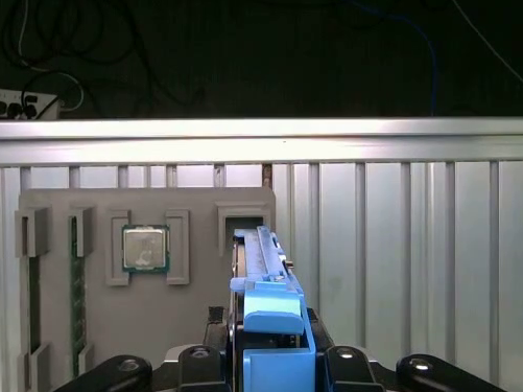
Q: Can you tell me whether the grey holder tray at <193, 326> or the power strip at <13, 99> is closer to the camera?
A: The grey holder tray.
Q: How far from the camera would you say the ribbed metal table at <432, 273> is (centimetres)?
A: About 36 centimetres.
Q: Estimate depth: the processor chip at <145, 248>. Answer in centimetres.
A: About 32 centimetres.
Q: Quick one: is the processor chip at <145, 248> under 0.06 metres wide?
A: Yes.
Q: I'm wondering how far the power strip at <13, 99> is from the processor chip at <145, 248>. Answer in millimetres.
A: About 1028 millimetres.
